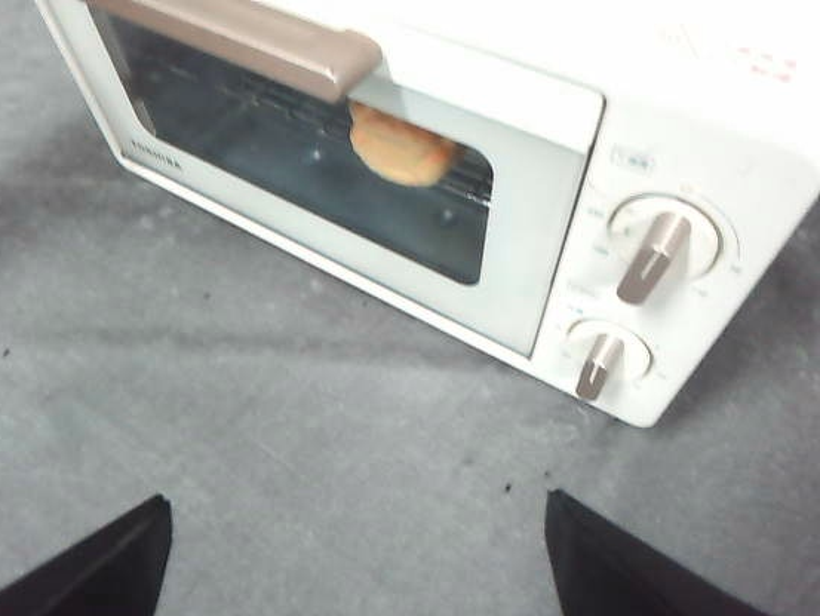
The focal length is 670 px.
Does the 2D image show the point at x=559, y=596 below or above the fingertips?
The point at x=559, y=596 appears below the fingertips in the 2D image.

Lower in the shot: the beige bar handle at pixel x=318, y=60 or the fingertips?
The fingertips are lower in the shot.

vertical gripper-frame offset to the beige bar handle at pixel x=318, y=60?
Aligning the fingers with the beige bar handle at pixel x=318, y=60, as seen in the wrist camera, takes a vertical move of 0.083 m up.

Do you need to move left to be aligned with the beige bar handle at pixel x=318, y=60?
yes

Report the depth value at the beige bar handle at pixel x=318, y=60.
The beige bar handle at pixel x=318, y=60 is at a depth of 0.228 m.

